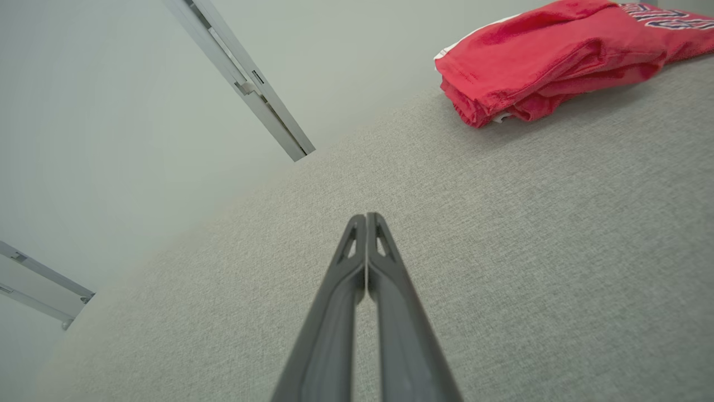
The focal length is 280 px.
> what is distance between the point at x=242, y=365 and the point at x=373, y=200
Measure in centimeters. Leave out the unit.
18.2
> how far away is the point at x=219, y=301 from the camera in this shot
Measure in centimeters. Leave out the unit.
28.6
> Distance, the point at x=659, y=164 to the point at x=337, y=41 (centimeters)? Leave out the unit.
64.2
